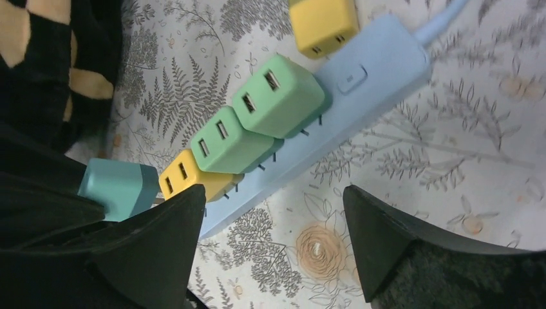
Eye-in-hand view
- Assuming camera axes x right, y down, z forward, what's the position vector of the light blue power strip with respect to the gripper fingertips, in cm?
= (5.9, -6.8, 0.8)
